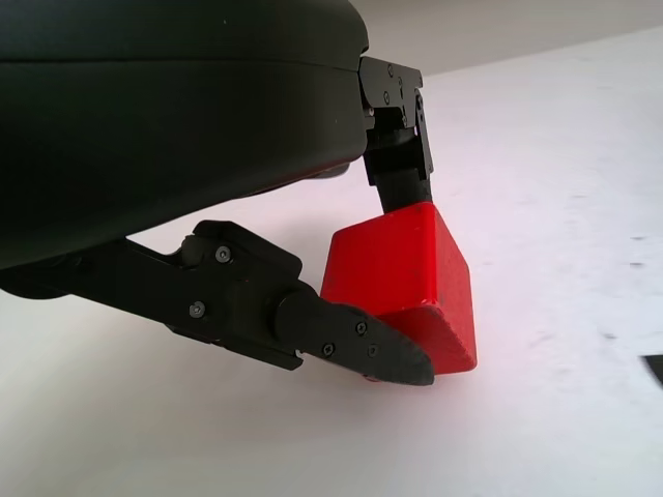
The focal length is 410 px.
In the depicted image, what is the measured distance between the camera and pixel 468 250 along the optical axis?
250 mm
